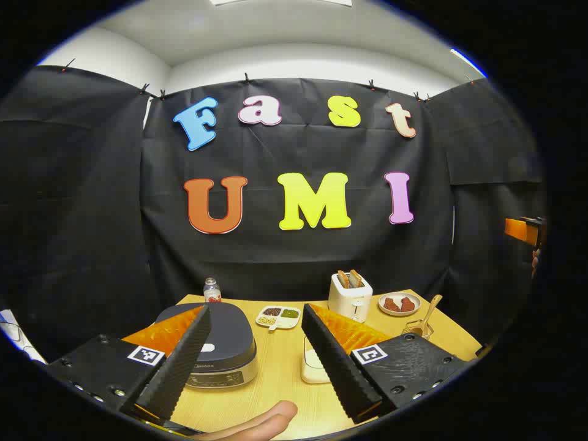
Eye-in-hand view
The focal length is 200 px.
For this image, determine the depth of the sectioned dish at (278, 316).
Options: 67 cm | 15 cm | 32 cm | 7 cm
67 cm
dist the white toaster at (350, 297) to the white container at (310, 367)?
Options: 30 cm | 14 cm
30 cm
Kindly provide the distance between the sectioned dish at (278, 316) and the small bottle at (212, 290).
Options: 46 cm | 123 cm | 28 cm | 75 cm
28 cm
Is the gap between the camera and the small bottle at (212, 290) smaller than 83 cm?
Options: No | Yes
Yes
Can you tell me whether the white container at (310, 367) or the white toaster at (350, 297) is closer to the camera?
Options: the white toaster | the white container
the white container
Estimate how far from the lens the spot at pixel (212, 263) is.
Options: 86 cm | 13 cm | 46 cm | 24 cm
86 cm
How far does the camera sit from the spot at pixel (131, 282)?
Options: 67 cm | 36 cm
67 cm
